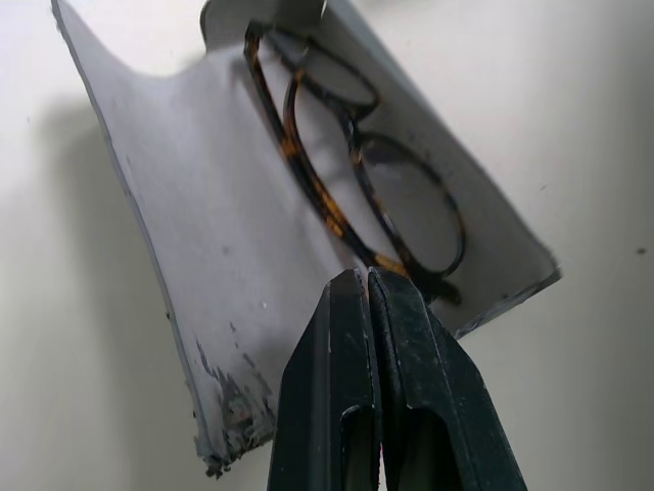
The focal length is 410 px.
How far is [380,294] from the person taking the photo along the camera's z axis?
7.8 centimetres

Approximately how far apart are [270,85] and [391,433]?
6.05 inches

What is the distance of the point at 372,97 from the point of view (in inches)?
6.68

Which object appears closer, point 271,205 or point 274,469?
point 274,469

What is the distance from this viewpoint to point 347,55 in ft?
0.570

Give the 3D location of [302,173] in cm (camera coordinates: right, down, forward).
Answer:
(-1.0, -2.8, 15.7)

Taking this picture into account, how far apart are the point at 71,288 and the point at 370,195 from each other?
0.117 metres

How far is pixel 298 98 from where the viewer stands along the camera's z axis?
0.171m

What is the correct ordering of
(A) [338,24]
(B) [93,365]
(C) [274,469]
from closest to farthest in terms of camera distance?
(C) [274,469] < (B) [93,365] < (A) [338,24]

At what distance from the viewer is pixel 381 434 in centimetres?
6.1

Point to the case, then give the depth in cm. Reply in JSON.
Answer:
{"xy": [195, 235], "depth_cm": 13.9}

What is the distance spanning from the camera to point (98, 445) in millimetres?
131

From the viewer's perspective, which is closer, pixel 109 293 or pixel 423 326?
pixel 423 326

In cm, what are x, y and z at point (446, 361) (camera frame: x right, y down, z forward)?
(1.9, 1.9, 6.5)

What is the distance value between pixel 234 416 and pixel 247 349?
2.3 centimetres

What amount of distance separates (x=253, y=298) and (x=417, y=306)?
0.073 m

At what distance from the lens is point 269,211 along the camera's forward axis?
152mm

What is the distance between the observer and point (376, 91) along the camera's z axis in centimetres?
17.0
